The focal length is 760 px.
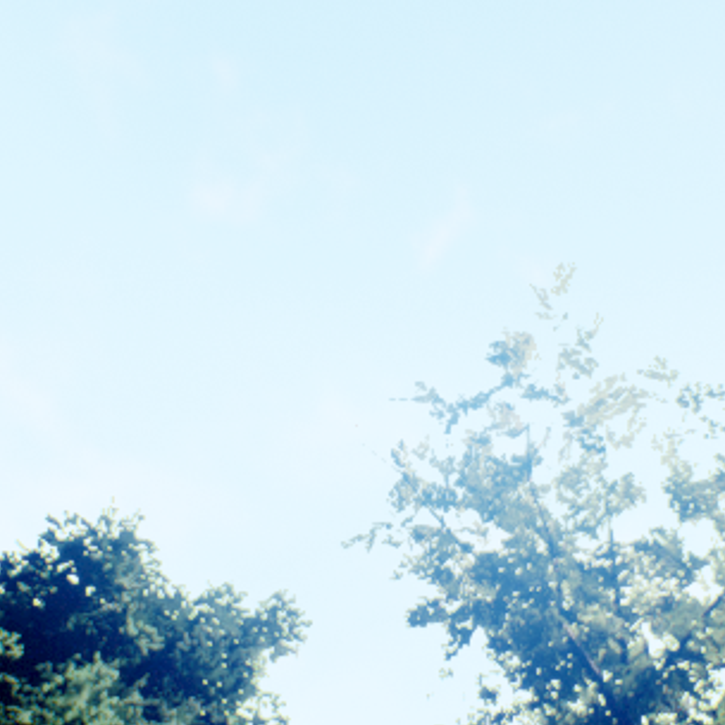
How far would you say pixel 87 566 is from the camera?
49.7 metres

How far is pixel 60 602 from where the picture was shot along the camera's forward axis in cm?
4600

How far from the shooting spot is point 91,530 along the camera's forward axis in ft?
170

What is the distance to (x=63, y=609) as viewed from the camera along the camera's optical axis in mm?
46023

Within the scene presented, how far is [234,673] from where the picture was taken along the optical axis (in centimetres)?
4598

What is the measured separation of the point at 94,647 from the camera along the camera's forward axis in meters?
49.1

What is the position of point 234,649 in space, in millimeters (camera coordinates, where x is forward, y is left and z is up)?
(48604, 7959, -18726)

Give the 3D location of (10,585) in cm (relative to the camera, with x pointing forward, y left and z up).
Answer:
(4997, 2206, -1458)

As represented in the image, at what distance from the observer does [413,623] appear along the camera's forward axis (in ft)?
91.9

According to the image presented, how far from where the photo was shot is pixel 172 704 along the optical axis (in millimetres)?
42220

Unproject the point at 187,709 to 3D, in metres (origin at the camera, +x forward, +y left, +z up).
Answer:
(43.40, 9.82, -20.11)

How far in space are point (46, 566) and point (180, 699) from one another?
63.1 ft

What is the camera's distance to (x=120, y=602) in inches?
1938
